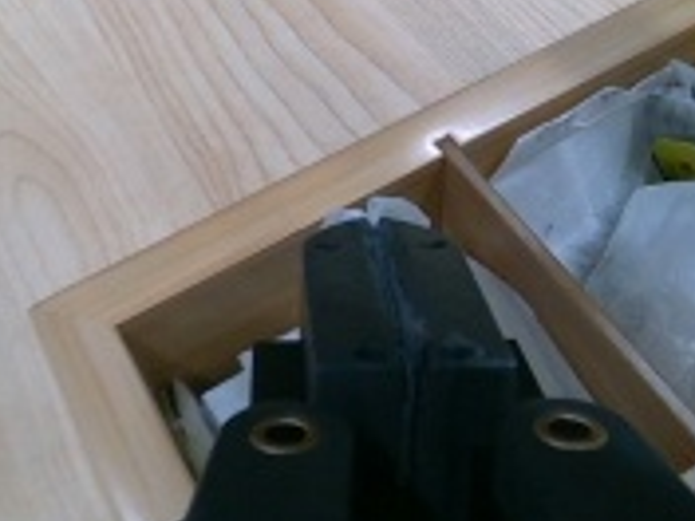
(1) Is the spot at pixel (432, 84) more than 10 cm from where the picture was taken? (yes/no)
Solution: yes
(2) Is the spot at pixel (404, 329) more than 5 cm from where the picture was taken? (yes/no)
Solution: yes
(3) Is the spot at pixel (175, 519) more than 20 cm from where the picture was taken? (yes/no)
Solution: no
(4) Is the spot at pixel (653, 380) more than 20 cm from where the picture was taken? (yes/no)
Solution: no
